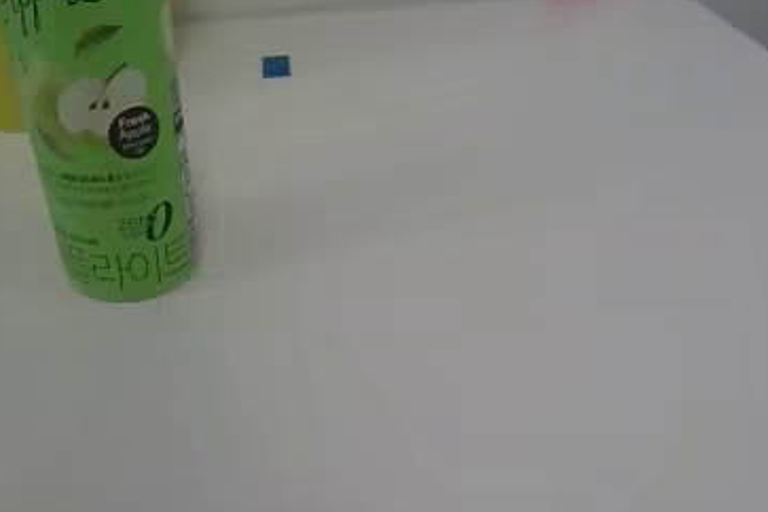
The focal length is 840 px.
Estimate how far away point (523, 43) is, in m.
0.582
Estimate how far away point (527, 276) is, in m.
0.368
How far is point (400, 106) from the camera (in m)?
0.511
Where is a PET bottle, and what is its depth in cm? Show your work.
Location: (92, 58)
Opposite edges: (3, 27), (167, 6)
Span in pixels = √((167 - 3)² + (27 - 6)²) = 165 px
Real span ≈ 5.9 cm
Distance from the camera = focal length · real span / span in pixels = 840 · 5.9 / 165 = 30.0 cm
